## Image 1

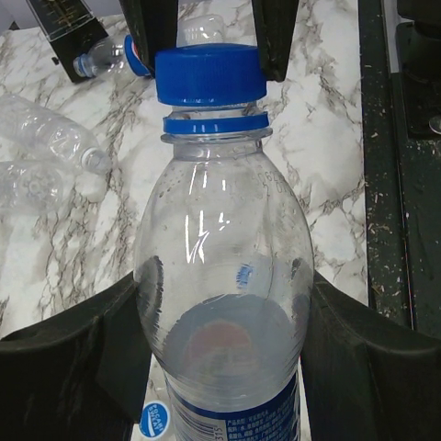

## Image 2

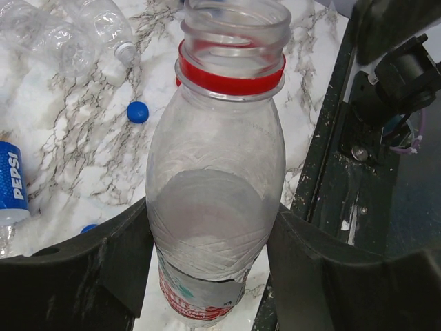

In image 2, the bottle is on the left.
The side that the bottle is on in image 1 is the left.
